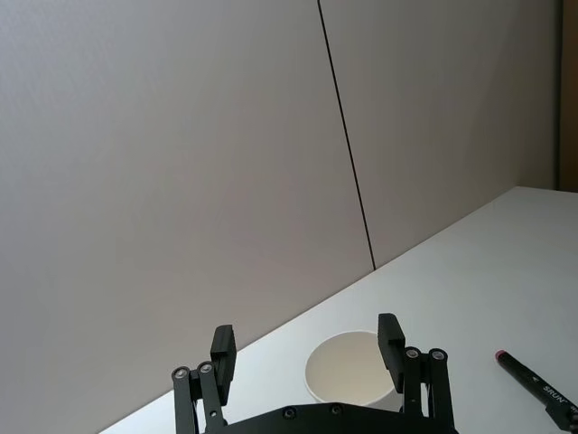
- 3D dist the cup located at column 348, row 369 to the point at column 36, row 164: 41.8 cm.
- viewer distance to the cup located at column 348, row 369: 34.5 cm.
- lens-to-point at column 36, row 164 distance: 41.4 cm.
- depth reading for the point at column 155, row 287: 51.8 cm.
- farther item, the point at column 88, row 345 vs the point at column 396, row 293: The point at column 396, row 293.
